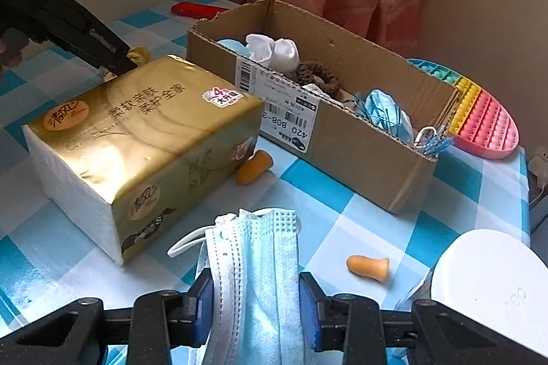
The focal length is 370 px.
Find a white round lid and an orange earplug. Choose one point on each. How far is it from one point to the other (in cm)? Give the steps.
White round lid: pixel (488, 277), depth ≈ 16.3 cm
Orange earplug: pixel (260, 161), depth ≈ 27.3 cm
Gap across the image ≈ 13.7 cm
Depth gap = 27.3 − 16.3 = 11.0 cm
Straight-line distance = √(gap across the image² + depth gap²) = √(13.7² + 11.0²) = 17.6 cm
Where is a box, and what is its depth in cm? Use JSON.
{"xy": [129, 155], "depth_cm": 18.9}
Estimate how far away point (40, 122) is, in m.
0.196
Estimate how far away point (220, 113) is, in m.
0.228
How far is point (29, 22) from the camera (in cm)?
18.4
